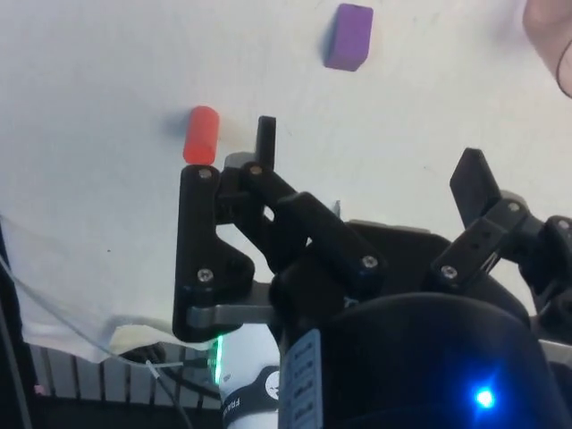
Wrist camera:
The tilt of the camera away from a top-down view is 43°.
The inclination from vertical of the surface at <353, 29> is 46°.
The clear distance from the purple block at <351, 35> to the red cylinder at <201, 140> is 4.3 inches.
